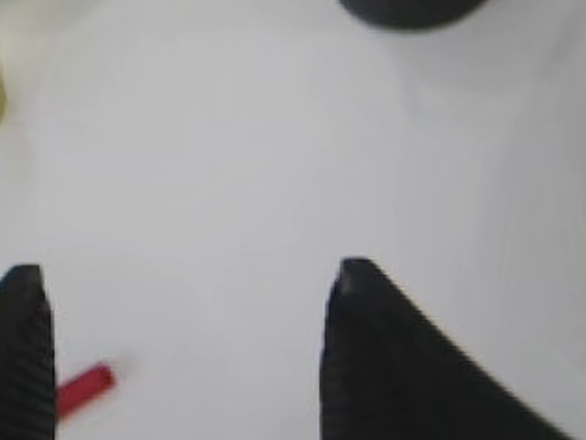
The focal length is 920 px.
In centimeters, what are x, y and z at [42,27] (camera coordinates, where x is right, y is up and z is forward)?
(-12.3, 9.4, 43.7)

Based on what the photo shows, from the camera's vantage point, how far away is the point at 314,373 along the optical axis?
38.2 cm

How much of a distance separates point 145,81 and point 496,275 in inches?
6.83

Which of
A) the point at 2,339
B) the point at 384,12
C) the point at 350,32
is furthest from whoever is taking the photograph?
the point at 350,32

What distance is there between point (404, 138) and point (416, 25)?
0.046 m

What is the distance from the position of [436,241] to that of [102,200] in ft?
0.488

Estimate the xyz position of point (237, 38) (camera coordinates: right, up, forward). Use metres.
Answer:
(-0.024, 0.081, 0.408)

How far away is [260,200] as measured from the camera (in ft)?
1.299

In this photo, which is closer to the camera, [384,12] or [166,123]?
[384,12]

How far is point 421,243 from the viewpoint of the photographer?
376mm

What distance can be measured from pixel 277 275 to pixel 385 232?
0.048m

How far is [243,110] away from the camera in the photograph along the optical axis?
15.87 inches

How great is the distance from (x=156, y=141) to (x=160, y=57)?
0.040 m

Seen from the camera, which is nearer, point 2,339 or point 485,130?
point 2,339

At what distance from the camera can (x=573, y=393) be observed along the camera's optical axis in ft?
1.171

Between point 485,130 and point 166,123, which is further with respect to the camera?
point 166,123

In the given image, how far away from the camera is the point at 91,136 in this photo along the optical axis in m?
0.422

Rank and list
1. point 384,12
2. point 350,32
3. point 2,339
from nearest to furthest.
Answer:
1. point 2,339
2. point 384,12
3. point 350,32

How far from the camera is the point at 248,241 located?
39.5 centimetres

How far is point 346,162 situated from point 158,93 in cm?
9.4

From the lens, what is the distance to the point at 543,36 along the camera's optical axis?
373 mm

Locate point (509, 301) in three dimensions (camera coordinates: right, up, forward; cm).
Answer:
(8.0, -2.9, 36.6)

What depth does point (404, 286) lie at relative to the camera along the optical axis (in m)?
0.376
